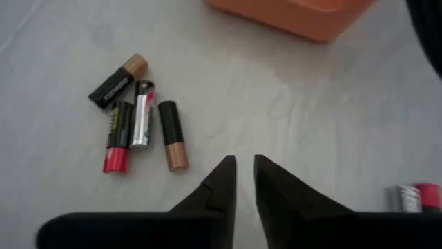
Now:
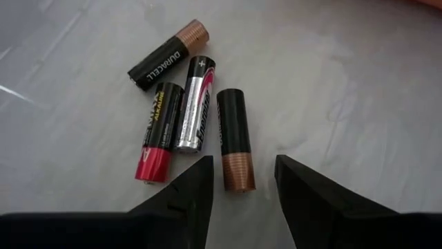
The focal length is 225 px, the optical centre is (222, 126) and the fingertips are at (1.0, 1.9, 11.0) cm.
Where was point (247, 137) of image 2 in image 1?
[181, 133]
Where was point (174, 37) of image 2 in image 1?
[121, 68]
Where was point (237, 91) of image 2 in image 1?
[172, 103]
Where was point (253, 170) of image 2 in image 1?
[187, 153]
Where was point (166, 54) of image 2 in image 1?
[116, 81]
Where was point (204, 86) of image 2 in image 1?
[147, 101]
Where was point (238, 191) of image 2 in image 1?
[177, 167]
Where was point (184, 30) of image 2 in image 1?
[128, 62]
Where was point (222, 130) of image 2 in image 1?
[163, 129]
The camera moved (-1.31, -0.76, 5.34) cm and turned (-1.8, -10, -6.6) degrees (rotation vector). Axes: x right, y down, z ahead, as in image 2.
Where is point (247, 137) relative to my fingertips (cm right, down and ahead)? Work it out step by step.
Match in image 1: (181, 133)
Lens distortion: small
Without the rotation = (181, 133) rotated by (1.8, 10, 6.6) degrees = (221, 123)
Shift in x = 221 - 247 = -26 px
Pixels from centre = 221 - 222 = -1 px
Depth = (focal length · move right - pixels from centre · move ahead) / shift = (225 · (-1.31) - (-1) · 5.34) / (-26) = (-294.75 - (-5.34)) / (-26) = -289.41 / (-26) = 11.1 cm
Right of the camera = (x - centre x) · depth / focal length = (247 - 222) · 11.1 / 225 = 1.2 cm
Down from the camera = (y - centre y) · depth / focal length = (137 - 126) · 11.1 / 225 = 0.5 cm
Offset = (right, down, depth) - fingertips = (1.2, 0.5, 11.1) - (1.0, 1.9, 11.0) = (0.2, -1.4, 0.1) cm
Would the fingertips close on that exact spot? maybe
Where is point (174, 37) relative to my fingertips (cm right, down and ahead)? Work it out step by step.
Match in image 1: (121, 68)
Lens distortion: small
Without the rotation = (121, 68) rotated by (1.8, 10, 6.6) degrees = (172, 55)
Shift in y = 55 - 37 = 18 px
Pixels from centre = 55 - 126 = -71 px
Depth = (focal length · move down - pixels from centre · move ahead) / shift = (225 · (-0.76) - (-71) · 5.34) / 18 = (-171 - (-379.14)) / 18 = 208.14 / 18 = 11.6 cm
Right of the camera = (x - centre x) · depth / focal length = (174 - 222) · 11.6 / 225 = -2.5 cm
Down from the camera = (y - centre y) · depth / focal length = (37 - 126) · 11.6 / 225 = -4.6 cm
Offset = (right, down, depth) - fingertips = (-2.5, -4.6, 11.6) - (1.0, 1.9, 11.0) = (-3.5, -6.5, 0.6) cm
Would the fingertips close on that exact spot? no
